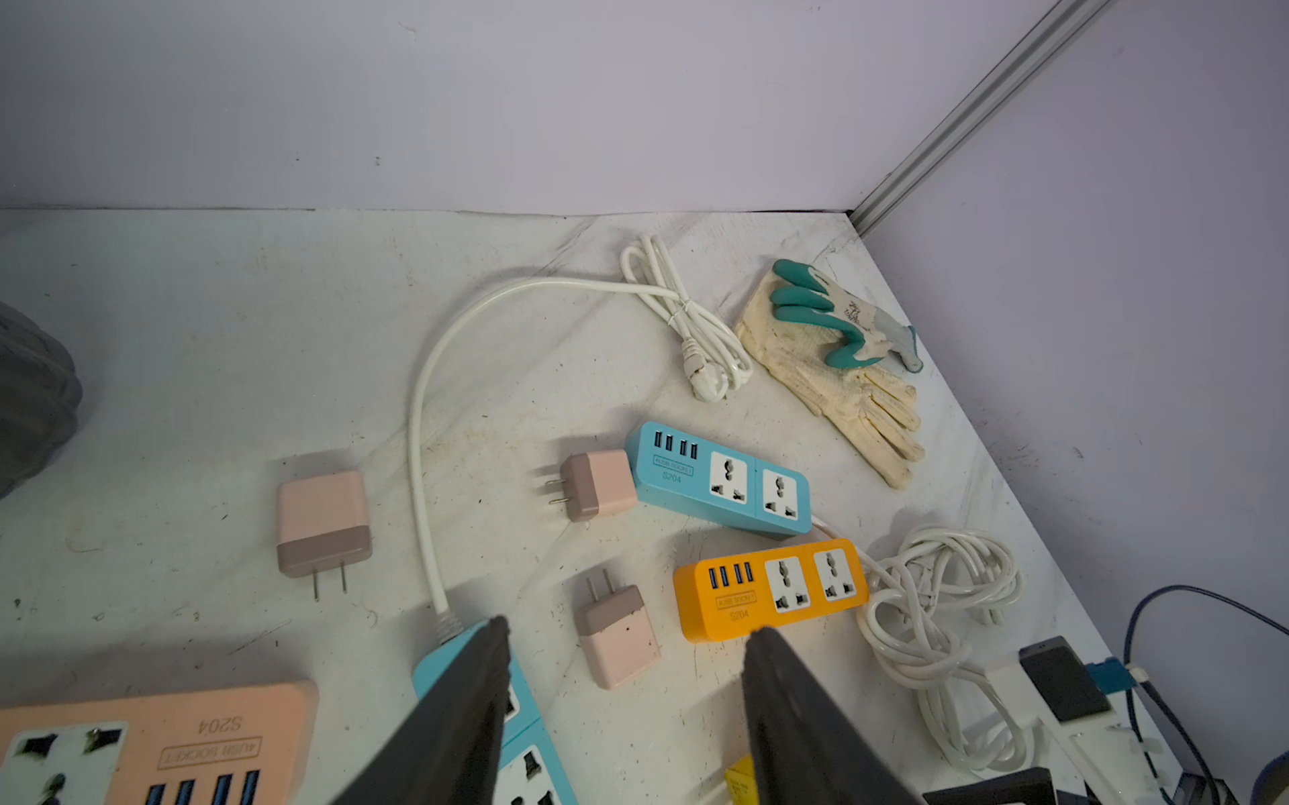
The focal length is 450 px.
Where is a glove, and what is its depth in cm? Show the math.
Pixel: (861, 398)
Opposite edges: (752, 296), (922, 456)
Span in the image = √((922 - 752)² + (456 - 296)²) = 233 px
Physical span ≈ 24.7 cm
Depth = focal length × physical span / span in the image = 450 × 24.7 / 233 = 47.7 cm
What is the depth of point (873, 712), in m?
0.360
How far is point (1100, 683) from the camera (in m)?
0.253
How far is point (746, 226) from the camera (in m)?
0.563
